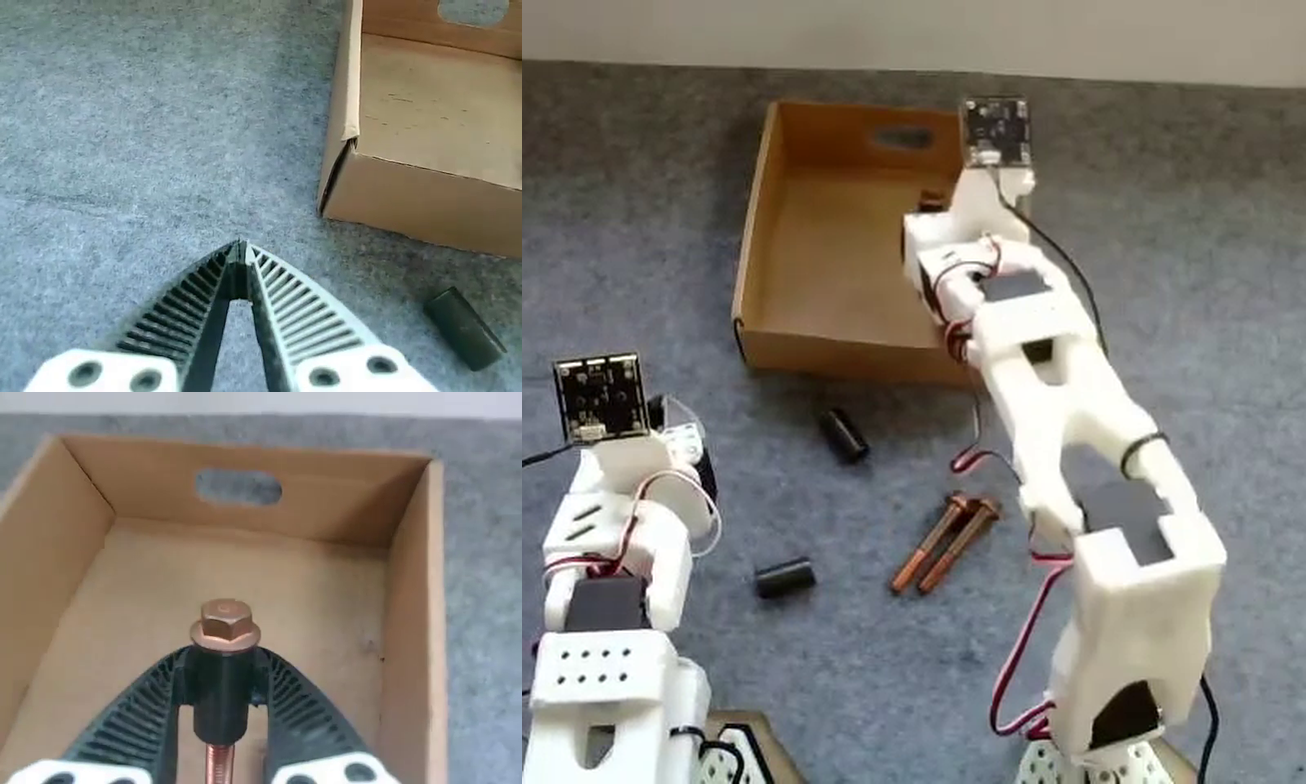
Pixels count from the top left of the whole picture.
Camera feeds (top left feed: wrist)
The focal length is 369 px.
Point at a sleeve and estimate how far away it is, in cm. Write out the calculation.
Location: (465, 329)
Opposite edges: (447, 342), (479, 316)
Span in the image = √((479 − 447)² + (342 − 316)²) = 41 px
True span ≈ 1.8 cm
Depth = focal length × true span / span in the image = 369 × 1.8 / 41 = 16.2 cm
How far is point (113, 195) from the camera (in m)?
0.194
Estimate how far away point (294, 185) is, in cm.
20.5
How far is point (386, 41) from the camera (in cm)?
27.7
